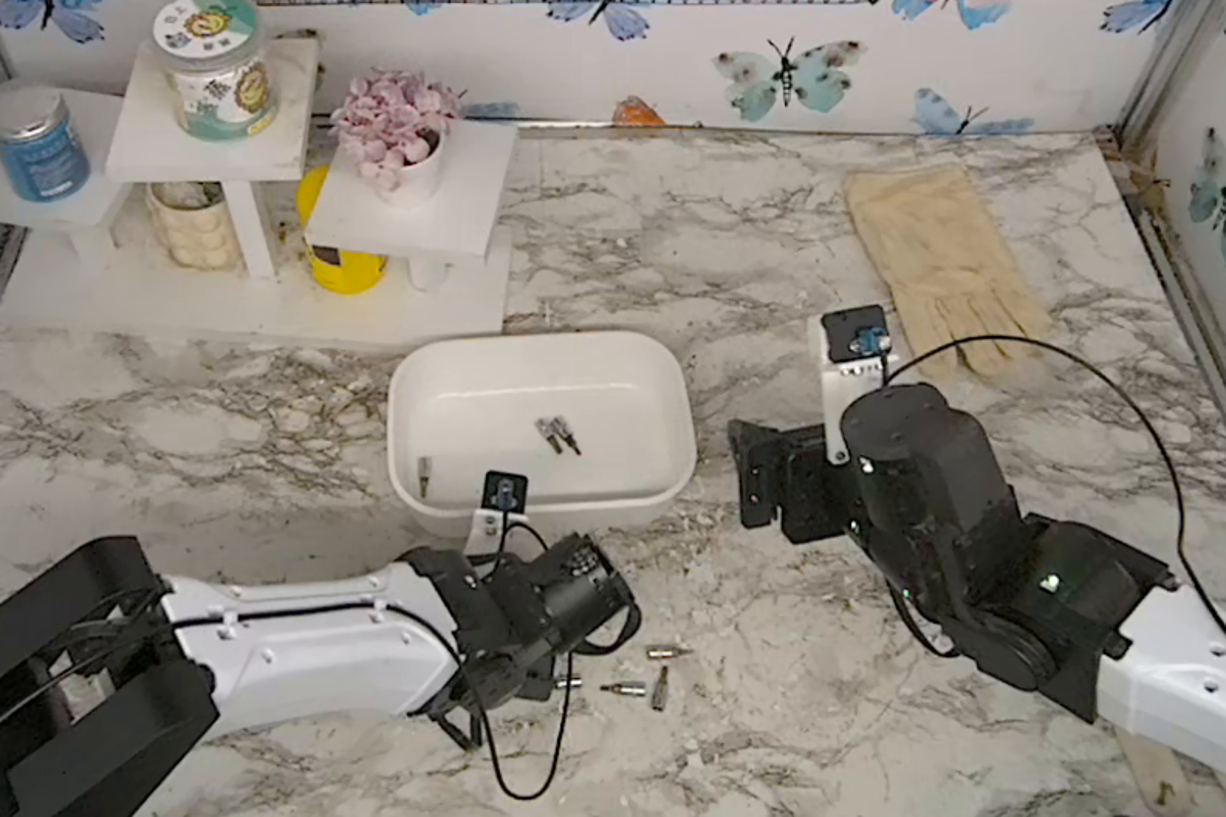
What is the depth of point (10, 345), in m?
1.071
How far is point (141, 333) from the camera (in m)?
1.075
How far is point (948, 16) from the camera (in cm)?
115.5
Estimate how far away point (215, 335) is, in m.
1.071
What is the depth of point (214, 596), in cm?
51.0
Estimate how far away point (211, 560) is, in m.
0.936
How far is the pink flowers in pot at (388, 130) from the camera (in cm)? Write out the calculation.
Edges: (334, 112), (442, 148)
True span ≈ 8.8 cm
Span in the image = √((442 - 334)² + (148 - 112)²) = 114 px
Focal length ≈ 1170 px
Depth = focal length · true span / span in the image = 1170 · 8.8 / 114 = 90.3 cm
